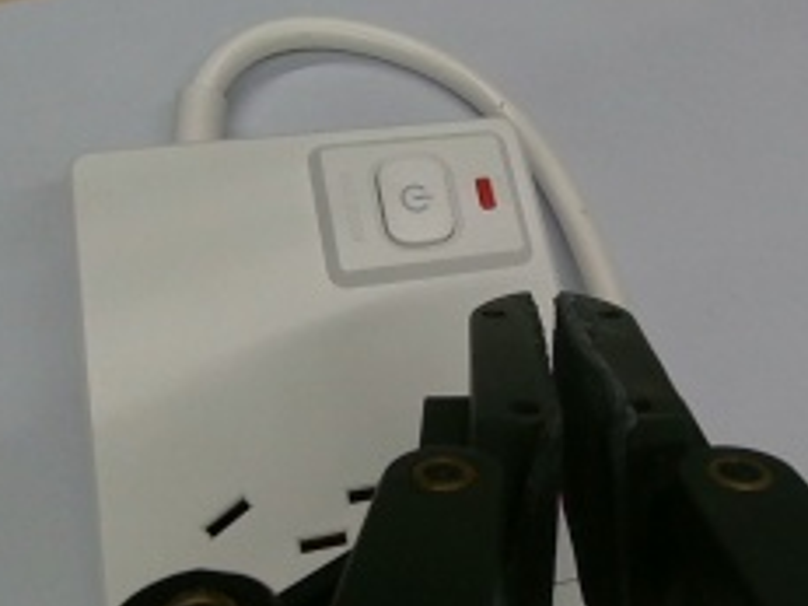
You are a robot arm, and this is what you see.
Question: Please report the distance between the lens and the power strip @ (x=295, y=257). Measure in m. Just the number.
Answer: 0.137

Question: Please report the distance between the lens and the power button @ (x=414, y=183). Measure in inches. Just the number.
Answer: 5.7

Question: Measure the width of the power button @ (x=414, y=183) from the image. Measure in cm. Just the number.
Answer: 1.3

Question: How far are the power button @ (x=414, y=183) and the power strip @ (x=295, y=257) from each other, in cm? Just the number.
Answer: 2.6

